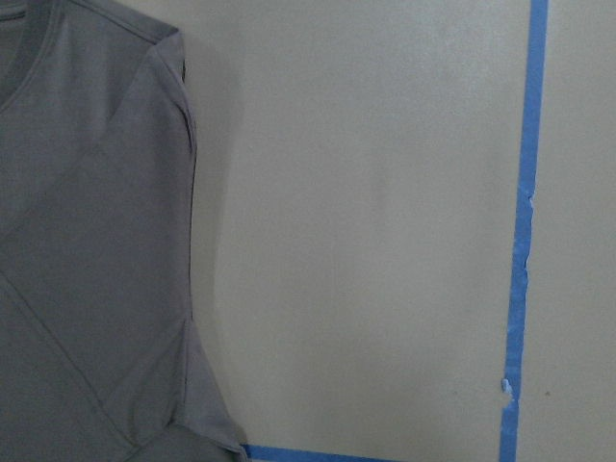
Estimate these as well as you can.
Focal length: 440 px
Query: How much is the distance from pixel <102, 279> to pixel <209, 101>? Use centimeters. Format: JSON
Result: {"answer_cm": 13.9}
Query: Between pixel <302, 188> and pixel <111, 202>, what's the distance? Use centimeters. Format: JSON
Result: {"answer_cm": 13.0}
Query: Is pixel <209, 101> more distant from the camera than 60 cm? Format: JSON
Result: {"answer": false}
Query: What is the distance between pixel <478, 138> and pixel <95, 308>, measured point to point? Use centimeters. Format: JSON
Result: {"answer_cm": 27.3}
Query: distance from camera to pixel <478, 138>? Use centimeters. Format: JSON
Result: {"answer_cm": 27.3}
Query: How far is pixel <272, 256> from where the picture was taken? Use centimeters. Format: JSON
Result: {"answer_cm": 28.9}
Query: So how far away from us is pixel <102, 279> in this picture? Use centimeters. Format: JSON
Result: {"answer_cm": 29.9}
